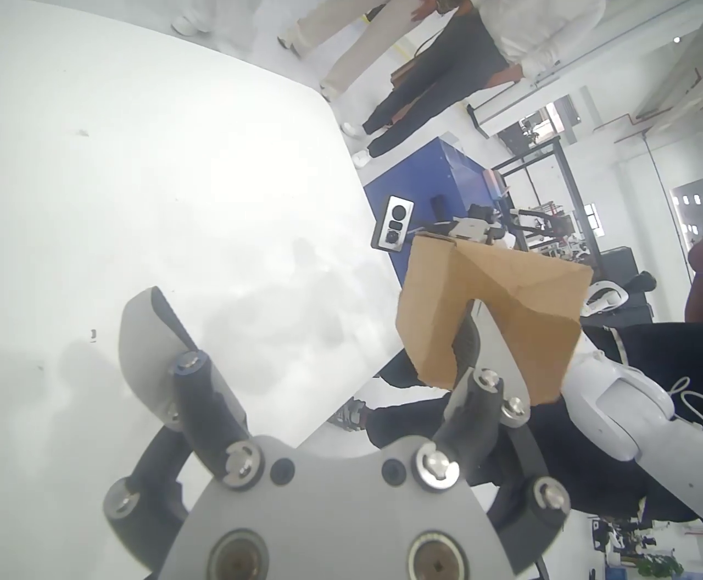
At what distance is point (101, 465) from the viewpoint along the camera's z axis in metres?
0.199

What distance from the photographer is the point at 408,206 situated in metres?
0.314

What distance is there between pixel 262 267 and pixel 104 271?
0.560 feet

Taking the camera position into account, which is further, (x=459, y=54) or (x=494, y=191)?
(x=459, y=54)

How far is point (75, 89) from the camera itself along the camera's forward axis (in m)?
0.250

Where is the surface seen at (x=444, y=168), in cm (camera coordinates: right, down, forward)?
(24.8, -29.4, 62.6)

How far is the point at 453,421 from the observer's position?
72 mm

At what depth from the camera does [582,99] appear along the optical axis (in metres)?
4.118

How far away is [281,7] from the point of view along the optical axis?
1.876 m

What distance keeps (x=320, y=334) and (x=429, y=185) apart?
482 mm

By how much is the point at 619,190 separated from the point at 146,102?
6596 millimetres

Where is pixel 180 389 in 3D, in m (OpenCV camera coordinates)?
(-0.042, 0.026, 0.067)

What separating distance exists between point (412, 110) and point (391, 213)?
166.3cm

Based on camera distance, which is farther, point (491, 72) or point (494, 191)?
point (491, 72)

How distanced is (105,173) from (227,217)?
0.432 feet

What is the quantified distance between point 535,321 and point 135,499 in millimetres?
172

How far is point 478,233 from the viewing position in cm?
23.5

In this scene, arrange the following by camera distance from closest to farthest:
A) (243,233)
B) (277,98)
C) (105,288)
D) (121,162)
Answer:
1. (105,288)
2. (121,162)
3. (243,233)
4. (277,98)

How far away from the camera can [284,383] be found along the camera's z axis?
13.41 inches

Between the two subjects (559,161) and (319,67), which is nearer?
(559,161)

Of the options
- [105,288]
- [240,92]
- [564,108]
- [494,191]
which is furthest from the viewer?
[564,108]

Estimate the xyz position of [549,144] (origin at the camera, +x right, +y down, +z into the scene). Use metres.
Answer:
(1.173, -0.822, 1.402)

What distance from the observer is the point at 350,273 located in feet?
1.616
